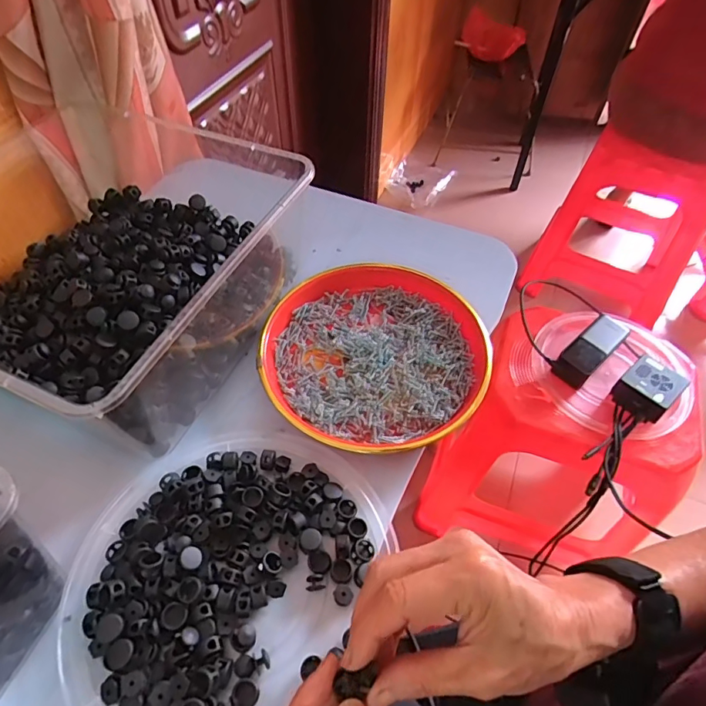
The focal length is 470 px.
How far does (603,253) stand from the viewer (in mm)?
1837

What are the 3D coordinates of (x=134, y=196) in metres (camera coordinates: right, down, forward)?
(-0.254, -0.181, 0.550)

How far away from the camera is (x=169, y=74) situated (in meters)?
0.564

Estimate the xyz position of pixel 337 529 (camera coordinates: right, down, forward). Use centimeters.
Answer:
(-1.2, 14.0, 37.4)

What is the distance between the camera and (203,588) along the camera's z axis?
338 mm

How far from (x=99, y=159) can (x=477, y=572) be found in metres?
0.581

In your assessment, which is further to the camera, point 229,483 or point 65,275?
point 65,275

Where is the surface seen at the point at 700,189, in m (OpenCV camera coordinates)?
(0.880, -0.412, 1.197)

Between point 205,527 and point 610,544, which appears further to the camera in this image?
point 610,544

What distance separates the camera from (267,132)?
3.979ft

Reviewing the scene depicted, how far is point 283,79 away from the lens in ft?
3.959

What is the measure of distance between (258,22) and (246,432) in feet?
3.183

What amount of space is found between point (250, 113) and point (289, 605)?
3.596 ft

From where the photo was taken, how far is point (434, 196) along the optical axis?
1.817m

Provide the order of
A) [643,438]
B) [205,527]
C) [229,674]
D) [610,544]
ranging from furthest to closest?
[610,544], [643,438], [205,527], [229,674]

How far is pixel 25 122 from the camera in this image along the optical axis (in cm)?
47.2

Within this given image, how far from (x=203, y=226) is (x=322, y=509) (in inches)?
13.03

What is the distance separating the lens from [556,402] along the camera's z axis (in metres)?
0.730

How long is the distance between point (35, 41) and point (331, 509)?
495mm

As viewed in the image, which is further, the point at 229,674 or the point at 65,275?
the point at 65,275

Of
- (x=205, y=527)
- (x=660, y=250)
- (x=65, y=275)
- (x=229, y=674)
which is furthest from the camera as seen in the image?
(x=660, y=250)

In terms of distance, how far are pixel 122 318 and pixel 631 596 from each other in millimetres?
415

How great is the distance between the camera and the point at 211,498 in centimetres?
38.2
